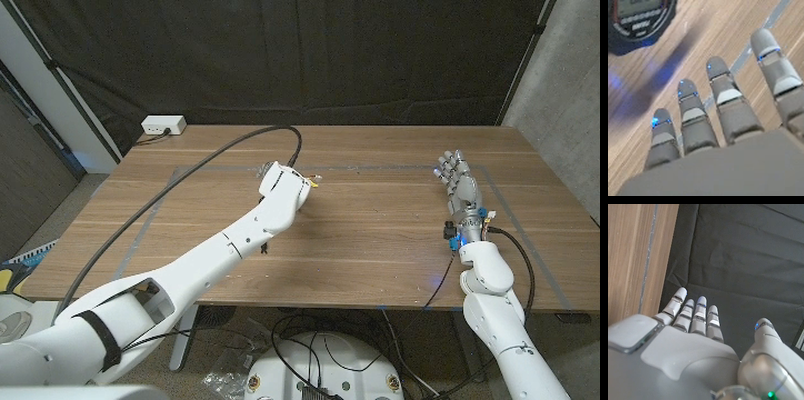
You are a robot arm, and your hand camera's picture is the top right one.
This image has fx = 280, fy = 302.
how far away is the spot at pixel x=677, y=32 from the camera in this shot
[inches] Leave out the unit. 8.1
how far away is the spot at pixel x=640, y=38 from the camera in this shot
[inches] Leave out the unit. 6.1
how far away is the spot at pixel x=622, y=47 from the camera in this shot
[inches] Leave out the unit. 5.9
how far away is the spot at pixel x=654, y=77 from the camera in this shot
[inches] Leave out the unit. 8.3
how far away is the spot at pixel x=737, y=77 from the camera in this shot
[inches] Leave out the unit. 12.1
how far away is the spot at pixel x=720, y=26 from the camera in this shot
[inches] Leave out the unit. 9.5
